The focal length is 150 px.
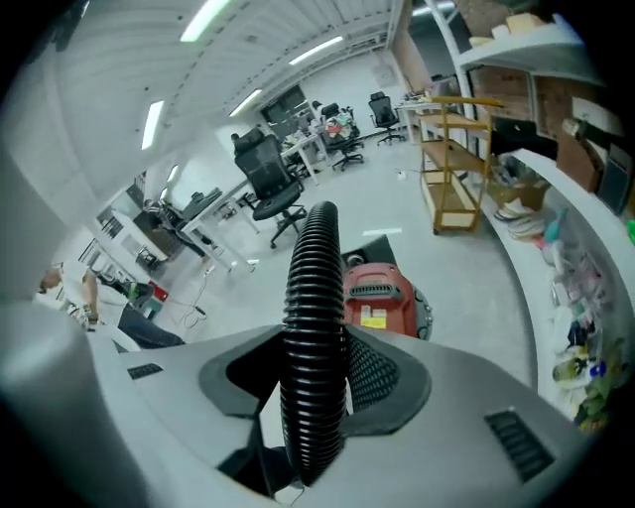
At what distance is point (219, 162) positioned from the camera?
3.693m

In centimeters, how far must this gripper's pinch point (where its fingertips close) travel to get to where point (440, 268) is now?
96.1

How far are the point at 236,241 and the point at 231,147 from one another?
3301 mm

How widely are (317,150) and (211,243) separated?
3.110m

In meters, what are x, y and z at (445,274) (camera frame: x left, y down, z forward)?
(-0.741, 0.127, 0.682)

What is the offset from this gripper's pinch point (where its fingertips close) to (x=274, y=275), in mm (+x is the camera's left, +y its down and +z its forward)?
(359, 165, 1248)

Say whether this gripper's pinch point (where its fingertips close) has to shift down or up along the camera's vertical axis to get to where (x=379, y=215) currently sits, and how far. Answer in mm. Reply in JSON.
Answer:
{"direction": "up", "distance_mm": 377}

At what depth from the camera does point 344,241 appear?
1253mm

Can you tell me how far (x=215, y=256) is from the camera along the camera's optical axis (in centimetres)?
165.4

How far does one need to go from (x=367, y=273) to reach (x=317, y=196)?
198.4cm

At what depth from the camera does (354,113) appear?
361.2 centimetres

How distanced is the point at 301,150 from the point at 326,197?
1009 mm

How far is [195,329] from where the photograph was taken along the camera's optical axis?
1295mm

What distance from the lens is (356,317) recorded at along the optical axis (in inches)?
14.08

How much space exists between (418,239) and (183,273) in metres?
4.261

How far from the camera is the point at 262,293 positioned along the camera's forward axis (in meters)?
1.254

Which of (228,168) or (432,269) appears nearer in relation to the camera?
(432,269)

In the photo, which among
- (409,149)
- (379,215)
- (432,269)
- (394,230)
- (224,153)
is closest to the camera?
(432,269)

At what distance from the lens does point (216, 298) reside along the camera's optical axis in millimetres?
1529

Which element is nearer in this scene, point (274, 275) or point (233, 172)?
point (274, 275)

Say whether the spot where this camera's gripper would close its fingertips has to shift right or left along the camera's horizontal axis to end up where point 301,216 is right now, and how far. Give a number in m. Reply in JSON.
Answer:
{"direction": "left", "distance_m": 0.136}

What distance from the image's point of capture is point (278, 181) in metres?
1.537

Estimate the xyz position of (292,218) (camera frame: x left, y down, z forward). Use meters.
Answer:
(0.241, -0.363, 1.625)

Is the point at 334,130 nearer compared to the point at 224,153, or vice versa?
the point at 334,130

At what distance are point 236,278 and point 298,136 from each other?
3024 mm

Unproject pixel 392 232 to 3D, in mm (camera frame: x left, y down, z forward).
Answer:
(-603, -147, 1077)

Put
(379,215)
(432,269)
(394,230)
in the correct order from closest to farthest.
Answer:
1. (432,269)
2. (394,230)
3. (379,215)
